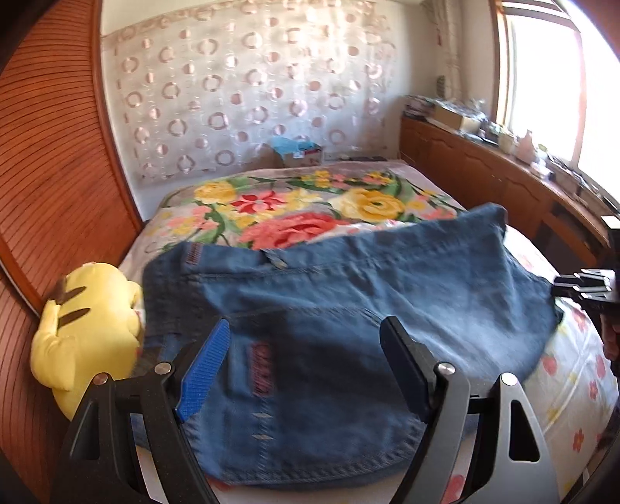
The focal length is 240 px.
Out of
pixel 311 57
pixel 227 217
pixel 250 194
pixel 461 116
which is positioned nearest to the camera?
pixel 227 217

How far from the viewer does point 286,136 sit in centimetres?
176.1

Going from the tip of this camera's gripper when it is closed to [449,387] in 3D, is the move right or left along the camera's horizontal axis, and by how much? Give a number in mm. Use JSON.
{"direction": "right", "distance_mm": 47}

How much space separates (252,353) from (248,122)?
187.2 cm

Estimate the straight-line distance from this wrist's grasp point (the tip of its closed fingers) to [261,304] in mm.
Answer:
99

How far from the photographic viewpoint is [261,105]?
1.548 meters

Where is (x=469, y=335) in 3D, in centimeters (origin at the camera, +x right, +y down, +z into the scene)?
(18.1, 8.2, 20.7)

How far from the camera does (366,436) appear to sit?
0.144m

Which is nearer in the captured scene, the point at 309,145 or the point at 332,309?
the point at 332,309

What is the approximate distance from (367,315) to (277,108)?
74.16 inches

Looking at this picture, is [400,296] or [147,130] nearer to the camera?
[400,296]

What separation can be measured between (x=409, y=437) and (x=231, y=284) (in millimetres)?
215

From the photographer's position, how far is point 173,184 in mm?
1753

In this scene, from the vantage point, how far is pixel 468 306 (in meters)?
0.230

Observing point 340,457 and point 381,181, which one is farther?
point 381,181

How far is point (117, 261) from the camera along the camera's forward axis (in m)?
0.747

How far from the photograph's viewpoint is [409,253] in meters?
0.277

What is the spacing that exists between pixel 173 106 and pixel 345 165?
1.405 metres

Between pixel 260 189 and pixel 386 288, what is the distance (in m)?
0.984

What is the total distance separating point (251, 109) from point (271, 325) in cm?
185.3

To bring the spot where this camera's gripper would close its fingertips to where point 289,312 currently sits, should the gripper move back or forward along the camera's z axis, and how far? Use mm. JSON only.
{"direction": "forward", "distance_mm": 84}

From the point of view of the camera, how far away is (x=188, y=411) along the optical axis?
0.200 ft

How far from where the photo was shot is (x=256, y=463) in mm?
130

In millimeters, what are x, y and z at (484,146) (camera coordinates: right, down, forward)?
(1195, -756, 1118)

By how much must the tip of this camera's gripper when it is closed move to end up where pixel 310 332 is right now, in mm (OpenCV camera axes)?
(5, 27, 71)

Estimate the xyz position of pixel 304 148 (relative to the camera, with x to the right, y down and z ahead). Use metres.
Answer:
(0.003, -0.878, 1.730)

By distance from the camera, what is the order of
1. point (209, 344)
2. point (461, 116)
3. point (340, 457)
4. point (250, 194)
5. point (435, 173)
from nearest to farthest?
point (209, 344)
point (340, 457)
point (250, 194)
point (461, 116)
point (435, 173)
